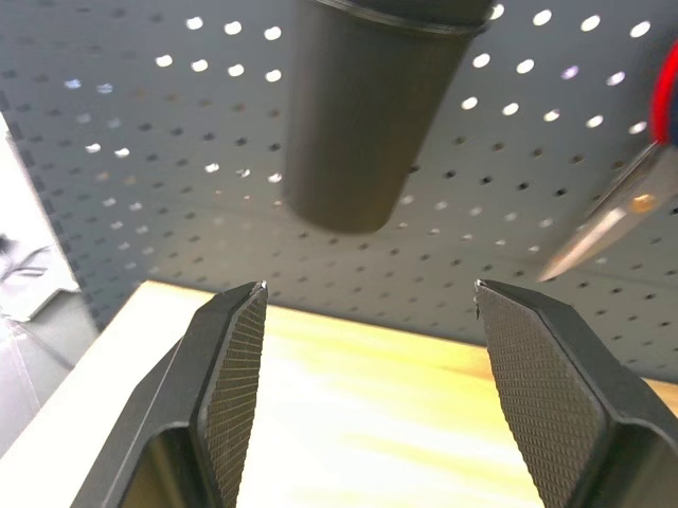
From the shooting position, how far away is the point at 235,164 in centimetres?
29.6

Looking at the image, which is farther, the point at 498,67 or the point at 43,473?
the point at 43,473

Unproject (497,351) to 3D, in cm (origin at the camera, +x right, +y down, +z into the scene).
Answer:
(3.7, 2.2, 9.7)

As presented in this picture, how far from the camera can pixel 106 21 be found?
0.811 ft

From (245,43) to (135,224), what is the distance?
0.202 meters

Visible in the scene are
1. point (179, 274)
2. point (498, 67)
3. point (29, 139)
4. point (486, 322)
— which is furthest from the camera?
point (179, 274)

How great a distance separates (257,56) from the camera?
24.0 cm

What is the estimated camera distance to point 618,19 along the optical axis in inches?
7.82

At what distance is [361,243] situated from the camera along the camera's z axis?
0.327m

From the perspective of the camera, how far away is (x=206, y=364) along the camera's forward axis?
2.67 inches

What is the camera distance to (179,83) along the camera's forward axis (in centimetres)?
26.3

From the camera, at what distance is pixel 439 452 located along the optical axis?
0.294 m

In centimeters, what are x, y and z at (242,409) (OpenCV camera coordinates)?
(-1.8, 2.9, 7.8)

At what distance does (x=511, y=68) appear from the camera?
221mm

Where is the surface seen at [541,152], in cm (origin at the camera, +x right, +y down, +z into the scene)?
(12.0, -6.1, 24.5)

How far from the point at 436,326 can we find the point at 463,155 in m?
0.167

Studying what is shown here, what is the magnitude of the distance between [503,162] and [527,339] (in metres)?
0.200

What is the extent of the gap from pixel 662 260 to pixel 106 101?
39.5cm

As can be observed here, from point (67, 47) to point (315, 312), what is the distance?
27.1cm

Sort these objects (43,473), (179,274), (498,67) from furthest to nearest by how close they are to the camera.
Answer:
(179,274) > (43,473) > (498,67)

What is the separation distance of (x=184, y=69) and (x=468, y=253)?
22.9 cm

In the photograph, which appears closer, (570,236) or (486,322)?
(486,322)
